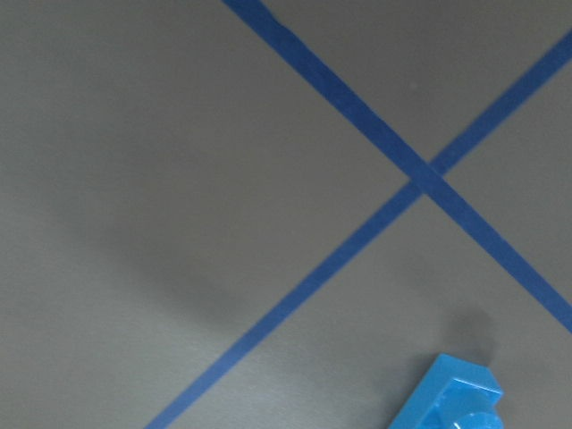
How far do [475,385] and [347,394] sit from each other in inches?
2.84

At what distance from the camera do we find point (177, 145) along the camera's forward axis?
0.186 meters

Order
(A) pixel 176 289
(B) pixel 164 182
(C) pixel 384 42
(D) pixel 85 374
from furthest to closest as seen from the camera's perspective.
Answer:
(D) pixel 85 374 → (A) pixel 176 289 → (B) pixel 164 182 → (C) pixel 384 42

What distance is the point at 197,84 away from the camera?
0.576ft

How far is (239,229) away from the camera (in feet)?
0.664

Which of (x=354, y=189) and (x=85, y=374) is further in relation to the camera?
(x=85, y=374)

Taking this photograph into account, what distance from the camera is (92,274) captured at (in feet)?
0.695

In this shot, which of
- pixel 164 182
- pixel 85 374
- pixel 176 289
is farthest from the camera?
pixel 85 374

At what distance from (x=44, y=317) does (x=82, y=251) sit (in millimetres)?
49

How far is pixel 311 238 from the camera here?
0.675 ft

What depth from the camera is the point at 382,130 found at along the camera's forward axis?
0.184 meters

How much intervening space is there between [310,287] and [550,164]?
0.418ft

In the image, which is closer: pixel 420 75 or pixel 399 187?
pixel 420 75

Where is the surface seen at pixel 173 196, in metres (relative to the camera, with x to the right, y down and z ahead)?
(-0.053, -0.010, 0.195)

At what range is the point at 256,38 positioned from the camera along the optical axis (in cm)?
16.9

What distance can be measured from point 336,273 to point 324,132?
2.92 inches

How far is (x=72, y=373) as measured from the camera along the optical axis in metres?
0.237

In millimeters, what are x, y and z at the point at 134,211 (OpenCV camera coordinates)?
(-72, -3, 198)

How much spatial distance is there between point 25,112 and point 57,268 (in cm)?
7.8

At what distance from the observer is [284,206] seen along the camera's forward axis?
0.650ft

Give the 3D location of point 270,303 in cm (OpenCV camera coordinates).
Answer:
(-0.9, 4.6, 22.1)

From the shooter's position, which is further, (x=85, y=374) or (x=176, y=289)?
(x=85, y=374)

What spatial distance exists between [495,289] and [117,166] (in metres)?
0.199
